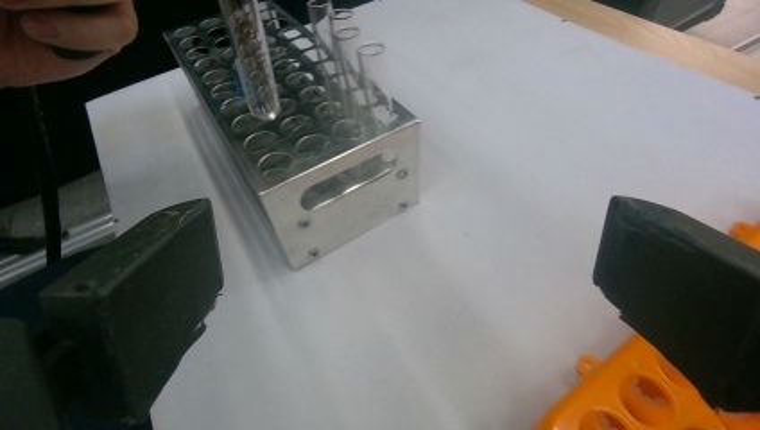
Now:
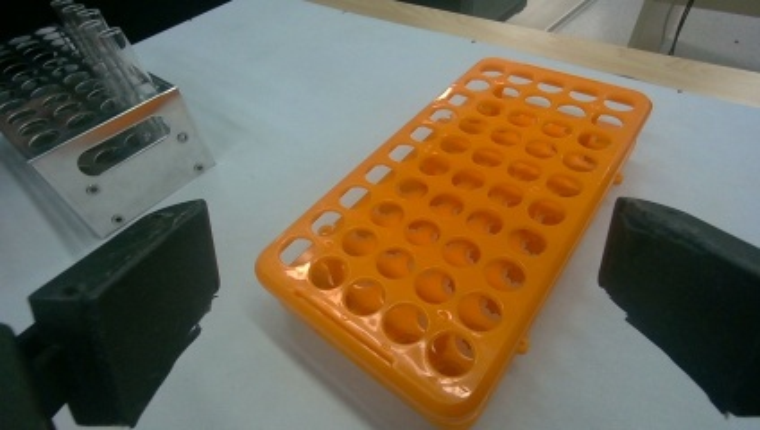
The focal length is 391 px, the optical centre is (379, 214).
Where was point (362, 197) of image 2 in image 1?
hidden
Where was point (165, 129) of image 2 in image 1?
[390, 164]
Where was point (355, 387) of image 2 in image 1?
out of view
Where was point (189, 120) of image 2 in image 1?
[415, 156]
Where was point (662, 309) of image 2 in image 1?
on the gripper
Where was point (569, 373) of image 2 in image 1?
out of view
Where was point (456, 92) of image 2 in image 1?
out of view
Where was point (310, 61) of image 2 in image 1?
[525, 83]
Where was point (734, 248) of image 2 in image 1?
on the gripper
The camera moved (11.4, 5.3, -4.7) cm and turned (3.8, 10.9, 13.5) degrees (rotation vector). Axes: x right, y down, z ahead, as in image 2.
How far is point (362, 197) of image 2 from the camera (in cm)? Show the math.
In image 1: hidden, so can't triangulate
Depth by eye ≈ 21.8 cm
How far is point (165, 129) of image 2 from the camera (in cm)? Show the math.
In image 1: (390, 164)
Lens distortion: small
With the camera's turn undone = (390, 164) rotated by (-3.8, -10.9, -13.5) degrees = (307, 197)
Parallax in x = 307 − 165 = 142 px
Pixels from centre = 307 − 379 = -72 px
Depth = (focal length × move right − pixels from centre × move ahead) ÷ parallax = (391 × 11.4 − (-72) × (-4.7)) ÷ 142 = (4457.4 − 338.4) ÷ 142 = 4119 ÷ 142 = 29.0 cm
